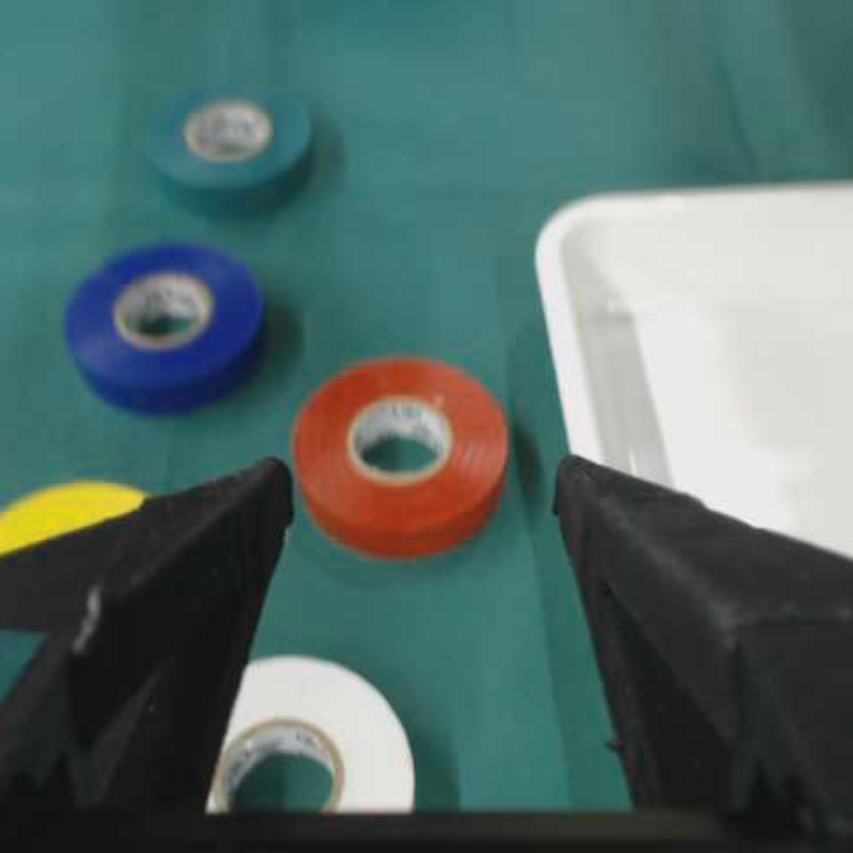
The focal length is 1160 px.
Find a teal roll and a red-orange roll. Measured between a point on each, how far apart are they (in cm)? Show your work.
Teal roll: pixel (228, 150), depth ~ 50.3 cm
Red-orange roll: pixel (411, 514), depth ~ 37.6 cm
Difference in the image plane ~ 17.2 cm
Depth difference = 50.3 - 37.6 = 12.7 cm
Total distance = sqrt(difference in the image plane**2 + depth difference**2) = sqrt(17.2**2 + 12.7**2) = 21.4 cm
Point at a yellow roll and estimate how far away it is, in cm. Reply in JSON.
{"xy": [55, 510], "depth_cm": 37.8}
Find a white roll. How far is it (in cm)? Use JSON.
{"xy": [299, 706], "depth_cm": 33.5}
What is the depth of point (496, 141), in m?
0.52
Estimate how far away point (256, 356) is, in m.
0.44
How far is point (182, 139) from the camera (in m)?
0.50
